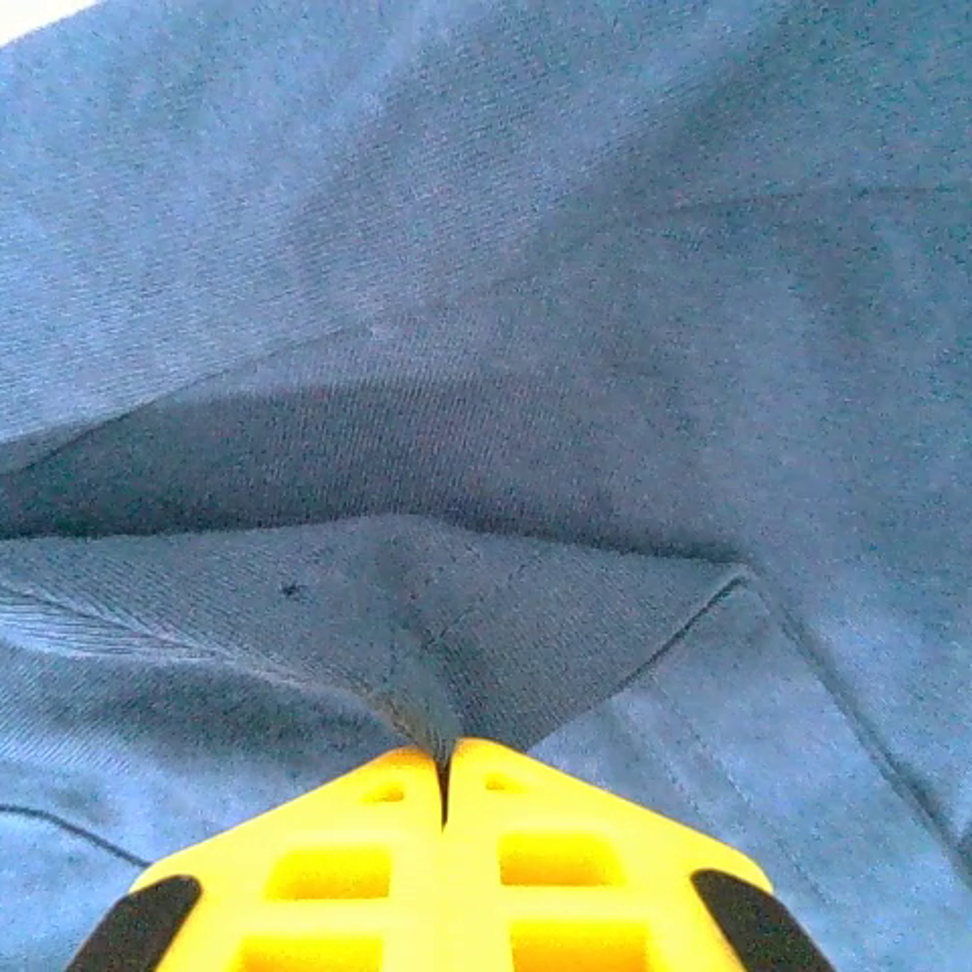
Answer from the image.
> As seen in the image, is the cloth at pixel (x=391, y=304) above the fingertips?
yes
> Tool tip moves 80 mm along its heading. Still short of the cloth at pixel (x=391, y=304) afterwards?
no
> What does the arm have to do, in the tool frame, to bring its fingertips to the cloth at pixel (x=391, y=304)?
7 mm to the left, 48 mm up, 40 mm forward
